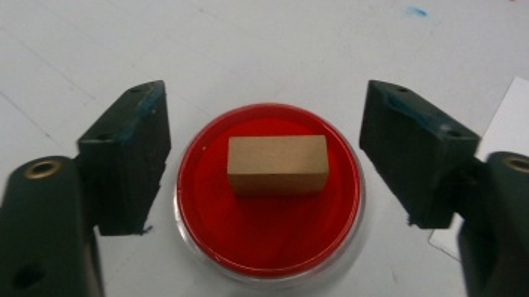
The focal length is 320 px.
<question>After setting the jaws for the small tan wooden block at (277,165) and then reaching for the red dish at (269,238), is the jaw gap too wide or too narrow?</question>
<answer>too narrow</answer>
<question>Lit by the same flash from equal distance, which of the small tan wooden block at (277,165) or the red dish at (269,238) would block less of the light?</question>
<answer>the small tan wooden block</answer>
